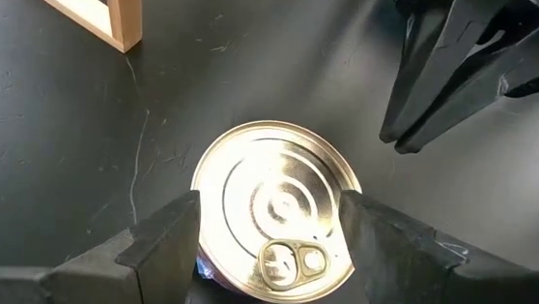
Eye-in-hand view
Q: Current distance from fingertips to the lid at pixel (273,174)?
A: 4.3 centimeters
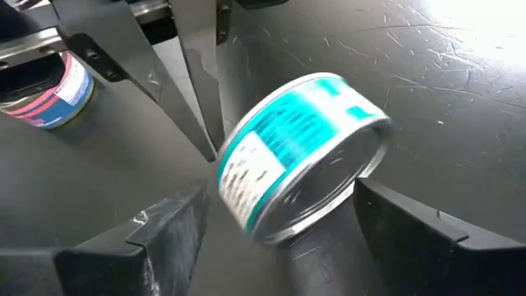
Q: Current distance from fingertips to the silver-lidded tin at pixel (306,144)?
A: 2.2 centimeters
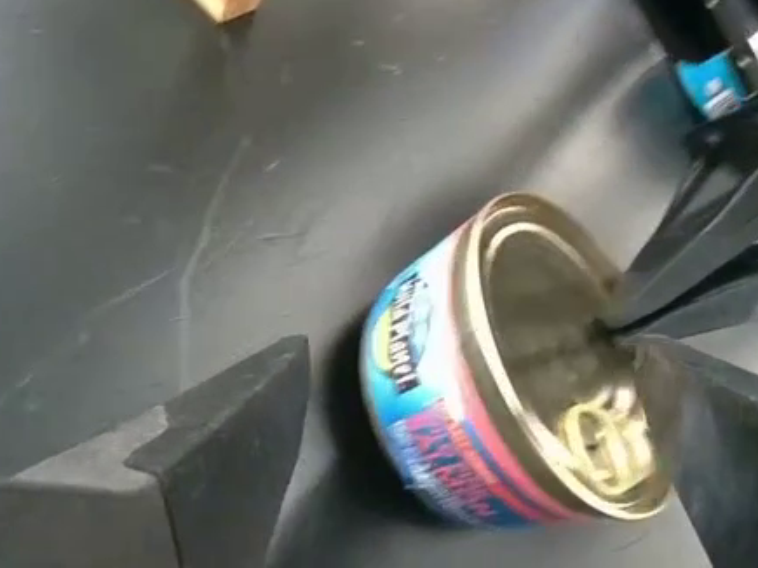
Q: Current distance from fingertips to the can?
A: 1.8 centimeters
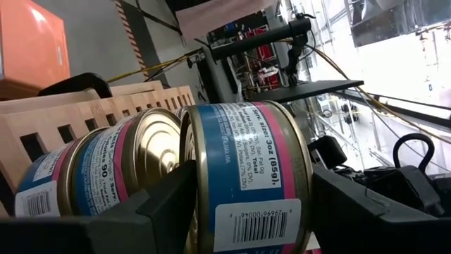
Q: Current distance from fingertips to the blue-and-red labelled can at pixel (243,141)?
A: 2.6 centimeters
